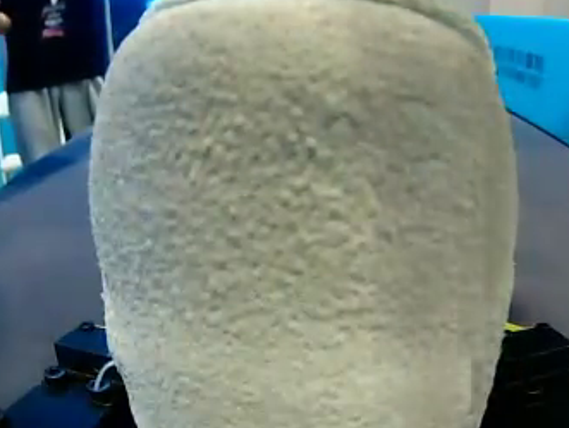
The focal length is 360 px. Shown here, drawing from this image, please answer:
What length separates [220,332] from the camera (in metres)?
0.045

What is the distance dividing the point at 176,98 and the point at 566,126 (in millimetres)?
425

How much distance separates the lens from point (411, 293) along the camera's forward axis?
4.4 cm

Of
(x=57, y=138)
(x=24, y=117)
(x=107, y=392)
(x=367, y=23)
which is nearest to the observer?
(x=367, y=23)

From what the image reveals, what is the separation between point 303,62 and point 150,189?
0.025 m

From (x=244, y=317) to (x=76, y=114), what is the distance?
131.0cm

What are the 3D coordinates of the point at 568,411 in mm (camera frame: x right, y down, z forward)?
(52, 40, 46)

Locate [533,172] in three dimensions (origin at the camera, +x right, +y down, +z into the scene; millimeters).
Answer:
(216, -31, 260)

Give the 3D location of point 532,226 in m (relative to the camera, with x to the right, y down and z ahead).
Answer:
(0.158, 0.012, 0.194)

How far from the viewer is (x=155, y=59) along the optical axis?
0.042 meters

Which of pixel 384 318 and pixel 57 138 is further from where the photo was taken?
pixel 57 138

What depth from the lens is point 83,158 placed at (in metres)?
0.371

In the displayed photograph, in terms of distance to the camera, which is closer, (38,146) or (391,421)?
(391,421)

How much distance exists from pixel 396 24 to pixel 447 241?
0.095 ft

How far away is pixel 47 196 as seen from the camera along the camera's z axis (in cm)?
29.0

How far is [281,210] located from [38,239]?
259mm

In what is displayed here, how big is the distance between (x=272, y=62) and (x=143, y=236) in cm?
2.8

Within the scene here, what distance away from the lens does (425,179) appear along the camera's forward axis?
0.042m

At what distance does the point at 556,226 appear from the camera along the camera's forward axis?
0.623ft

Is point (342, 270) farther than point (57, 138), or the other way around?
point (57, 138)

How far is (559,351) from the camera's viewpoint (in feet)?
0.195

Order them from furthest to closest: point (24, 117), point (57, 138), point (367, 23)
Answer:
point (57, 138) → point (24, 117) → point (367, 23)

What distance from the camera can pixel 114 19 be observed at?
1511 mm
